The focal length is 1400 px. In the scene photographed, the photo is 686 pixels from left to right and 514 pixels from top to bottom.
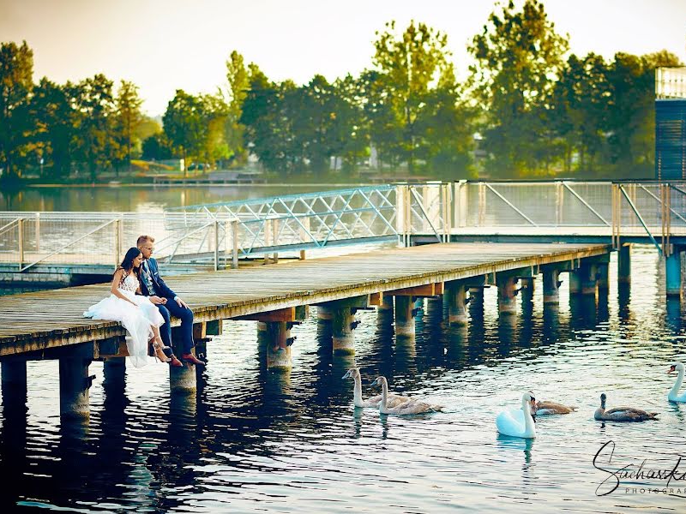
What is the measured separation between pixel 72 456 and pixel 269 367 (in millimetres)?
7091

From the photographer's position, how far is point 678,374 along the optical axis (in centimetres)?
2393

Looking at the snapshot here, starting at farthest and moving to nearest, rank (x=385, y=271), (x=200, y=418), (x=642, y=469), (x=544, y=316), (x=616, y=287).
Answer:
(x=616, y=287) > (x=544, y=316) > (x=385, y=271) > (x=200, y=418) > (x=642, y=469)

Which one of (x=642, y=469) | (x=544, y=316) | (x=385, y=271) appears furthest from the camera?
(x=544, y=316)

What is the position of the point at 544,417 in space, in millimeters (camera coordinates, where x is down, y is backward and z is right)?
(2603, -22658, 3269)

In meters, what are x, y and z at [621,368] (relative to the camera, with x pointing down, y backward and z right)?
(2.22, -27.78, 5.52)

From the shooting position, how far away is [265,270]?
31784mm

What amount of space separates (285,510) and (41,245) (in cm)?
3200

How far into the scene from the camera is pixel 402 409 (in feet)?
75.5

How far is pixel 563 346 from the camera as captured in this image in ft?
103

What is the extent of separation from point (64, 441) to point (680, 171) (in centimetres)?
3836

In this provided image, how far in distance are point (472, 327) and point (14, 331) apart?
53.5ft

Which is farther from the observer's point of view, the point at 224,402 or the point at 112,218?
the point at 112,218

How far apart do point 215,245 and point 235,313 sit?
8770 mm

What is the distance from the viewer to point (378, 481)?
18949 millimetres

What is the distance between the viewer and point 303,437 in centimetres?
2152

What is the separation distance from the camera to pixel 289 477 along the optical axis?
19.1 metres

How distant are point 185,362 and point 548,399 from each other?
627 centimetres

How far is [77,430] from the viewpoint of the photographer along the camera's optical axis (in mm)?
21602

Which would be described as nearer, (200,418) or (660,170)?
(200,418)

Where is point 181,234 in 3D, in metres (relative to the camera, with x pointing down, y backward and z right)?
(-0.79, -48.77, -5.62)

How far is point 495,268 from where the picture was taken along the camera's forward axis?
33030 millimetres
